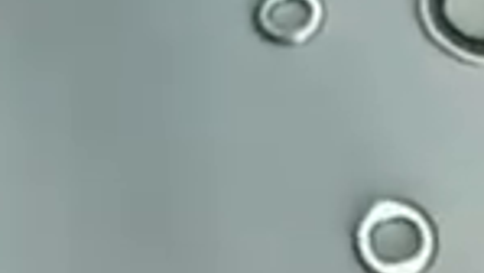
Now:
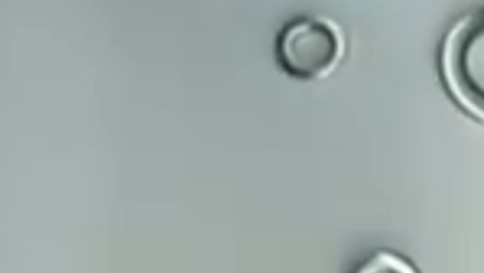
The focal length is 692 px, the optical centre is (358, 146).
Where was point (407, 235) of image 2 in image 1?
[409, 180]
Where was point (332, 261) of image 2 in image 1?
[336, 215]
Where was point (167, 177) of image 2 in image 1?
[155, 155]
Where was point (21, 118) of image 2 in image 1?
[1, 120]
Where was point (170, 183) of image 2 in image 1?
[158, 161]
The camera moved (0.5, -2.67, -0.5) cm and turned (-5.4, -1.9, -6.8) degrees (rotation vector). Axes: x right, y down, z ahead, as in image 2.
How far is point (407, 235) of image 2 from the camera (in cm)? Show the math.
In image 1: (409, 180)
Lens distortion: small
With the camera's turn undone = (409, 180) rotated by (5.4, 1.9, 6.8) degrees = (432, 122)
Disparity in y = 122 − 235 = -113 px
Pixels from centre = 122 − 146 = -24 px
Depth = (focal length × move down − pixels from centre × move ahead) ÷ disparity = (692 × (-2.67) − (-24) × (-0.5)) ÷ (-113) = (-1847.64 − 12) ÷ (-113) = -1859.64 ÷ (-113) = 16.5 cm
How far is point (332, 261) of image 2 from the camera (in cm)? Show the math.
In image 1: (336, 215)
Lens distortion: small
With the camera's turn undone = (336, 215) rotated by (5.4, 1.9, 6.8) degrees = (355, 148)
Disparity in y = 148 − 261 = -113 px
Pixels from centre = 148 − 146 = 2 px
Depth = (focal length × move down − pixels from centre × move ahead) ÷ disparity = (692 × (-2.67) − 2 × (-0.5)) ÷ (-113) = (-1847.64 − (-1)) ÷ (-113) = -1846.64 ÷ (-113) = 16.3 cm
